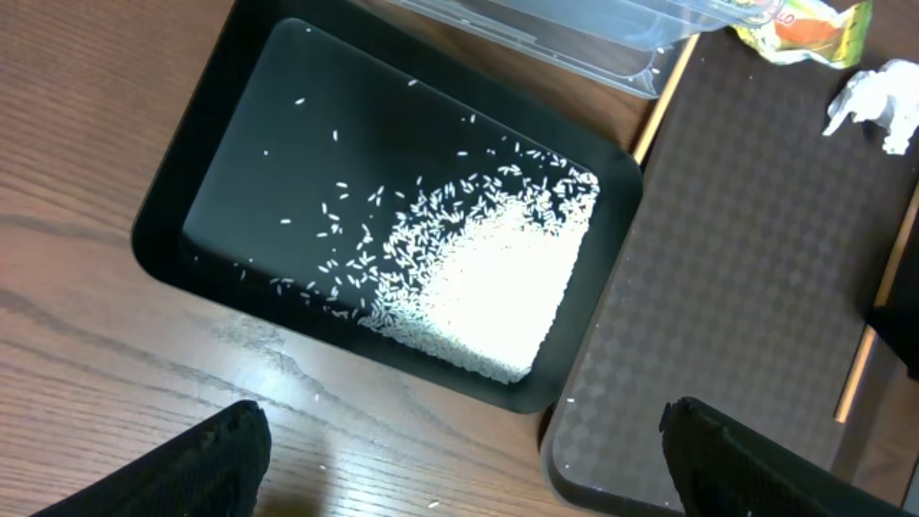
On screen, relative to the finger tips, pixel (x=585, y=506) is lower.
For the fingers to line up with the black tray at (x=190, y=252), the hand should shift 0.172m to the left.
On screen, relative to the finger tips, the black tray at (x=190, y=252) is higher.
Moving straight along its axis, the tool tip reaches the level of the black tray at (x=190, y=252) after 0.193m.
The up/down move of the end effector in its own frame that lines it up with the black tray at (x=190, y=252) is 0.052m down.
